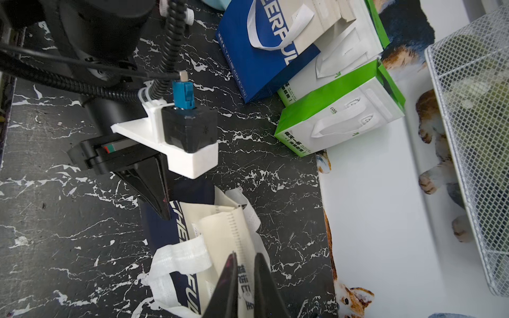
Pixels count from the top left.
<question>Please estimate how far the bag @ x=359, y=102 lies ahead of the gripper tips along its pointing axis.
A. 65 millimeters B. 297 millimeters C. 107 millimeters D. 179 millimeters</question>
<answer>B</answer>
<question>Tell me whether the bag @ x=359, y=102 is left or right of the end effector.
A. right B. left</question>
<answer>A</answer>
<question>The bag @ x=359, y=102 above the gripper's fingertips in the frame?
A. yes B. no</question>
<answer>A</answer>
